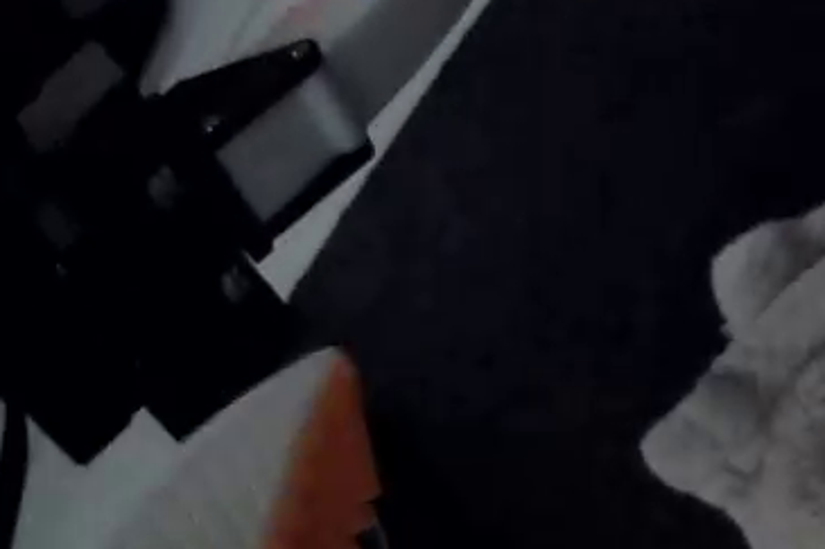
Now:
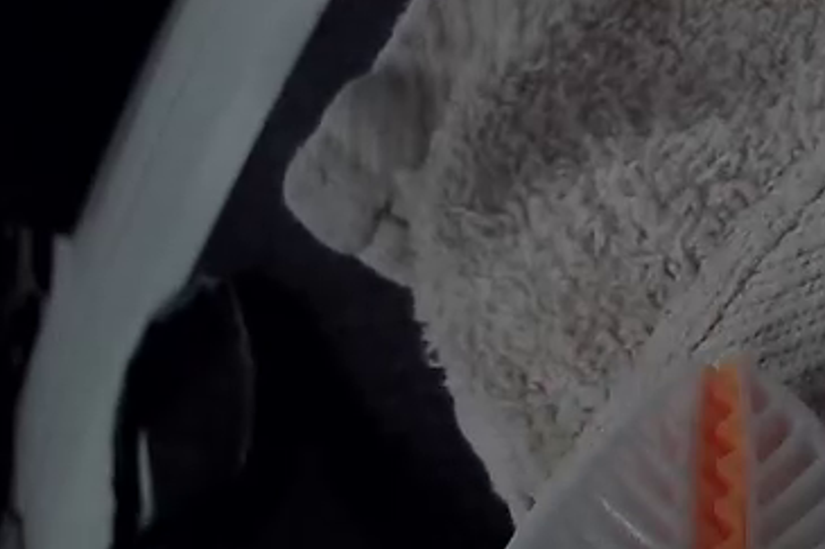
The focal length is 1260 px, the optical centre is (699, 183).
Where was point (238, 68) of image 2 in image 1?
hidden
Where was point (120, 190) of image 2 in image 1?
hidden
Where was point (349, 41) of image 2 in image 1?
[420, 198]
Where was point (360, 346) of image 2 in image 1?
[482, 480]
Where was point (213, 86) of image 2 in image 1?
hidden
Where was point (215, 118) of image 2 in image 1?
hidden
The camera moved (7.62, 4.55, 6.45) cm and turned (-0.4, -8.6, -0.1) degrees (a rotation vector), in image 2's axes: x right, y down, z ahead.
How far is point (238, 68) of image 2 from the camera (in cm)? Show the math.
In image 1: hidden, so can't triangulate
Depth ≈ 52.1 cm
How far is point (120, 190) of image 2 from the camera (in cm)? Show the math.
In image 1: hidden, so can't triangulate
Depth ≈ 65.2 cm
